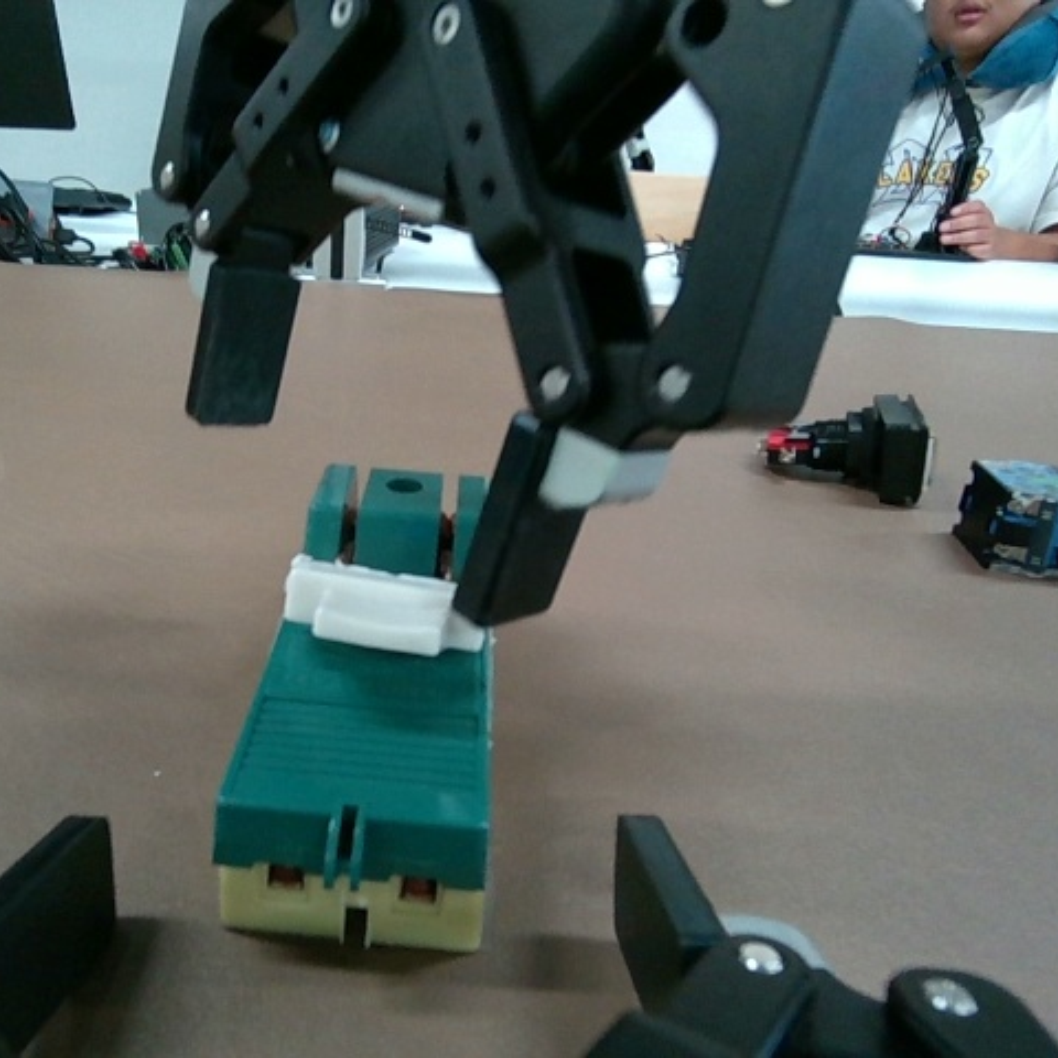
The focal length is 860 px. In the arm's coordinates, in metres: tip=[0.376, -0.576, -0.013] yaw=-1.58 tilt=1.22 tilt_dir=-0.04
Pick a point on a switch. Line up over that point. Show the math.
Switch: pixel (360, 772)
Where the gripper would land: (365, 861)
Error right in the image ≈ -0.001 m
Error up in the image ≈ -0.012 m, ignoring height (the point only appears above the landing spot because of the viewpoint)
Image right, in the arm's axes = (cos(yaw), sin(yaw)) = (cos(-1.58), sin(-1.58)) = (-0.009, -1.000)
Image up, in the arm's axes = (-sin(yaw), cos(yaw)) = (1.000, -0.009)
Move = error right × image right + error up × image up = -0.001 × (-0.009, -1.000) + (-0.012) × (1.000, -0.009) = (-0.012, 0.001) m
Target = tip + move = (0.376, -0.576) + (-0.012, 0.001) = (0.364, -0.575) m
Length of the move = √((-0.012)² + 0.001²) = 0.012 m
Already lined up (within 0.02 m)? 0.012 < 0.02, so yes
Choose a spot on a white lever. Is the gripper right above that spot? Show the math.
White lever: pixel (369, 616)
Where the gripper would land: (365, 861)
Error right in the image ≈ -0.001 m
Error up in the image ≈ 0.014 m
Image right, in the arm's axes = (cos(yaw), sin(yaw)) = (cos(-1.58), sin(-1.58)) = (-0.009, -1.000)
Image up, in the arm's axes = (-sin(yaw), cos(yaw)) = (1.000, -0.009)
Move = error right × image right + error up × image up = -0.001 × (-0.009, -1.000) + 0.014 × (1.000, -0.009) = (0.014, 0.001) m
Target = tip + move = (0.376, -0.576) + (0.014, 0.001) = (0.390, -0.575) m
Length of the move = √(0.014² + 0.001²) = 0.014 m
Lined up (within 0.02 m)? 0.014 < 0.02, so yes
